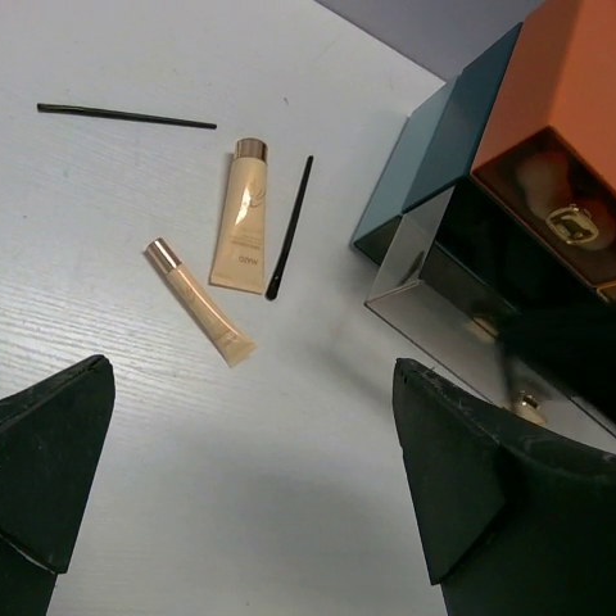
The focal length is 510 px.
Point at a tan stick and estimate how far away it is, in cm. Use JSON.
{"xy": [199, 304], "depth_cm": 43.1}
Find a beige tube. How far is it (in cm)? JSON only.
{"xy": [241, 218], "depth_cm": 46.4}
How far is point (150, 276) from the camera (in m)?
0.430
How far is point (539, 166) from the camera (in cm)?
36.9
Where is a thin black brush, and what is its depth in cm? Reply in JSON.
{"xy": [290, 230], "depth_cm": 50.8}
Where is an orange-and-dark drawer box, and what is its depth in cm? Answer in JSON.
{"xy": [583, 143], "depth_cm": 35.4}
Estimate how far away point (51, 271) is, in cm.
39.5
